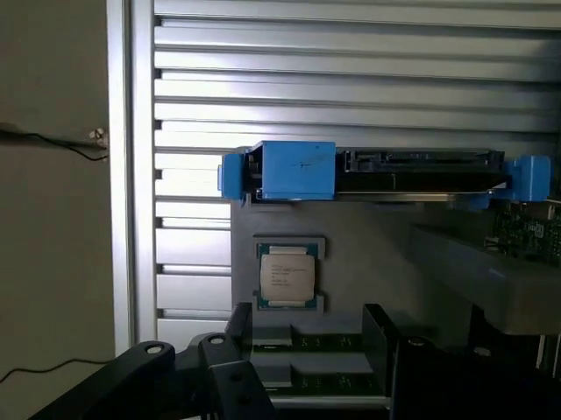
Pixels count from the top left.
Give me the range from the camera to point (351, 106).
roughly 27.5 cm
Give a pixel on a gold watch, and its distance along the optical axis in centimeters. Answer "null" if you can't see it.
null
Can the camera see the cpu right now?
yes
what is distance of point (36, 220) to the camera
roughly 111.8 cm
